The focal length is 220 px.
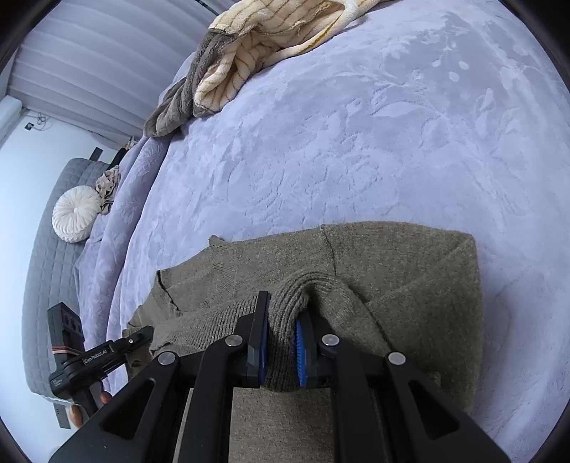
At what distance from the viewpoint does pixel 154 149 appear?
445mm

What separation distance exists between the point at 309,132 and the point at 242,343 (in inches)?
5.95

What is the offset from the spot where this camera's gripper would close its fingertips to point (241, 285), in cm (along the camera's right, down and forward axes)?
(-3.0, -0.4, 3.3)

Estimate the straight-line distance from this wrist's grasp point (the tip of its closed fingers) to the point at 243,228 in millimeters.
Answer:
77

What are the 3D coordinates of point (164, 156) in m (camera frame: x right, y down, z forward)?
(-0.291, -0.220, 0.468)

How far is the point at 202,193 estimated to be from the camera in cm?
24.3

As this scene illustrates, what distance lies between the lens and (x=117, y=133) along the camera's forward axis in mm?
1413

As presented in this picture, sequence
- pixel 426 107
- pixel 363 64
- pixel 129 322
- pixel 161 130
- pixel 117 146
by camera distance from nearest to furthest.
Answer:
1. pixel 426 107
2. pixel 363 64
3. pixel 129 322
4. pixel 161 130
5. pixel 117 146

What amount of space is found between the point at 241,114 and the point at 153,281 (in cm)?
25.8

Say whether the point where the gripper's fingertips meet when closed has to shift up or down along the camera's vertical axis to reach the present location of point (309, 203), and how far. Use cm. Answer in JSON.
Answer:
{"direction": "up", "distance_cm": 6.3}

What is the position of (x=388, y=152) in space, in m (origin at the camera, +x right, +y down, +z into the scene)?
(0.068, -0.056, 0.116)

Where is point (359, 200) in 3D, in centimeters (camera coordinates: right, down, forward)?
(4.8, -2.5, 12.4)

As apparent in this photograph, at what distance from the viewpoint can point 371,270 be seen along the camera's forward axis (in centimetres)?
10.5

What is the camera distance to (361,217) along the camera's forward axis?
12.1 cm

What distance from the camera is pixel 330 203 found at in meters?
0.136

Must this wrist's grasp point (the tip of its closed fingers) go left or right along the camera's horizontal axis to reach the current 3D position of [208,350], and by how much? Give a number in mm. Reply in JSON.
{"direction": "left", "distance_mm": 27}

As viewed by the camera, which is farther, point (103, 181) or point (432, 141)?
point (103, 181)

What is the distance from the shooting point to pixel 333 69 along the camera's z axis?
14.8 centimetres

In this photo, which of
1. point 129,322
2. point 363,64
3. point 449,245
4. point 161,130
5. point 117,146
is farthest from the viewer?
point 117,146

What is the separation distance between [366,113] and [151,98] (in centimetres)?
179.1

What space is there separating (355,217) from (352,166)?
3.5 cm

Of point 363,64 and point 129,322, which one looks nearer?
point 363,64

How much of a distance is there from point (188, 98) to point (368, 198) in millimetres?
372

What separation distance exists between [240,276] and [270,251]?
0.111 feet

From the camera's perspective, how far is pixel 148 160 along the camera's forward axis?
44.1 cm

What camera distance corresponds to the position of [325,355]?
7.2 centimetres

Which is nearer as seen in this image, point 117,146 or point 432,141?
point 432,141
